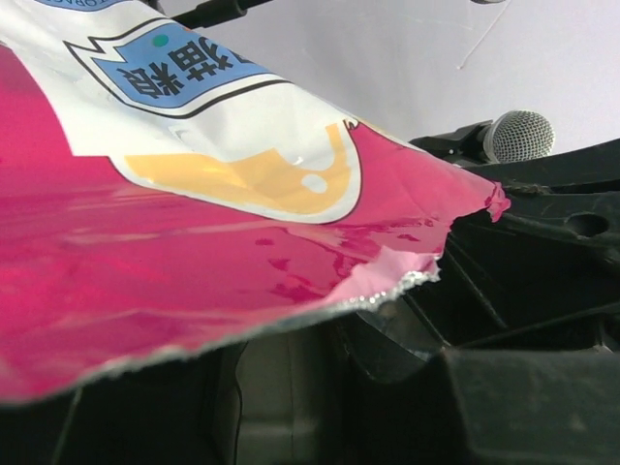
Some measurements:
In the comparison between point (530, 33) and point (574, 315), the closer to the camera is point (574, 315).
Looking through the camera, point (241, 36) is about 52.0cm away.
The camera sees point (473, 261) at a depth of 14.2cm.
